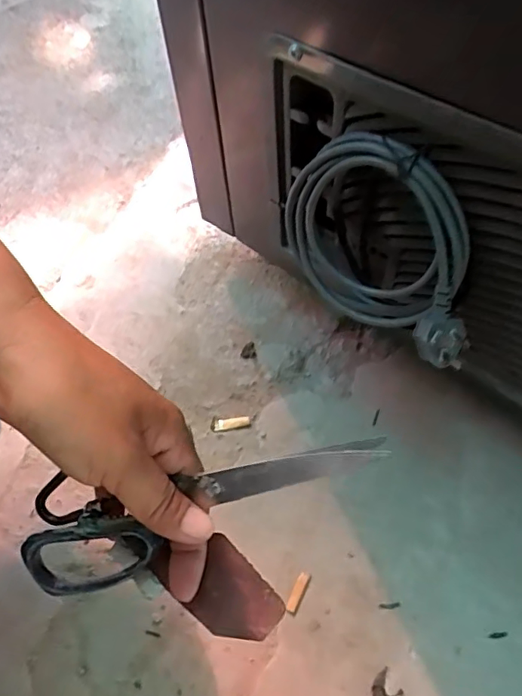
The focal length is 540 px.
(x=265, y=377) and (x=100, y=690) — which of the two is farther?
(x=265, y=377)

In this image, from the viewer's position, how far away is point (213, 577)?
26.7 cm

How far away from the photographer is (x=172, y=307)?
2.099 feet

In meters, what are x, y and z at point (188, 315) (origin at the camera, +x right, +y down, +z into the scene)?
(-0.084, -0.037, 0.635)

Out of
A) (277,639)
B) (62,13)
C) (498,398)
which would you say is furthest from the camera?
(62,13)

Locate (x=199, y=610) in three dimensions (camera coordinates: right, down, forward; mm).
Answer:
(-30, 129, 267)

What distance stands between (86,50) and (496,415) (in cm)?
86.4

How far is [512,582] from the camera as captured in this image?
475 mm

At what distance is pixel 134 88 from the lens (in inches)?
34.22

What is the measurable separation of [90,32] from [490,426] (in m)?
0.895

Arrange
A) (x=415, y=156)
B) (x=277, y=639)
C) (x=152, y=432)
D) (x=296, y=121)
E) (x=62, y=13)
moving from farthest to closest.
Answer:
(x=62, y=13), (x=277, y=639), (x=296, y=121), (x=415, y=156), (x=152, y=432)

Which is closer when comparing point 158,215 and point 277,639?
point 277,639

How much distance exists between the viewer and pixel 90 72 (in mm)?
893

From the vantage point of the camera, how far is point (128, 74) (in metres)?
0.883

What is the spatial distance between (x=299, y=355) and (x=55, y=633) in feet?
1.164

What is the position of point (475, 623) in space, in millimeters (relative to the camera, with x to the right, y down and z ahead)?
(181, 232, 458)

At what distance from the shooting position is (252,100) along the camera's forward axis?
86.2 cm

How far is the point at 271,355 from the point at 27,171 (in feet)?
1.554

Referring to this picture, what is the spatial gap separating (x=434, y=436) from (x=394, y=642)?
0.617ft

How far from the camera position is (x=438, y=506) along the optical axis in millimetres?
503

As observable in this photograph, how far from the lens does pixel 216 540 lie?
274 mm

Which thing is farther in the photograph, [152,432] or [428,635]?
[428,635]

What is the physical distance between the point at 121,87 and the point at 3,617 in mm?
761
